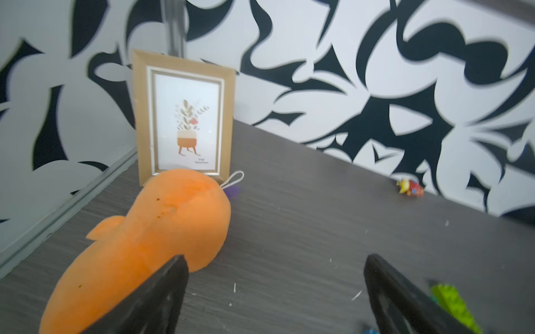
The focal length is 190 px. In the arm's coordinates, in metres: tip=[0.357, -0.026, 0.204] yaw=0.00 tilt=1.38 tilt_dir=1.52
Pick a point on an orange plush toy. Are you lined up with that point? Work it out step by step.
Orange plush toy: pixel (173, 220)
Going straight down, the gripper lands: below the picture
Error right in the picture ≈ -0.082 m
Error up in the picture ≈ 0.075 m
Picture right, in the arm's axes = (cos(yaw), sin(yaw)) = (cos(0.00), sin(0.00)) = (1.000, 0.000)
Picture up, in the arm's axes = (-sin(yaw), cos(yaw)) = (0.000, 1.000)
Move = error right * picture right + error up * picture up = -0.082 * (1.000, 0.000) + 0.075 * (0.000, 1.000) = (-0.082, 0.075) m
Goal = tip + move = (0.357, -0.026) + (-0.082, 0.075) = (0.275, 0.049) m
Distance to move = sqrt((-0.082)^2 + 0.075^2) = 0.111 m
Lined up (within 0.02 m)? 0.111 >= 0.02, so no
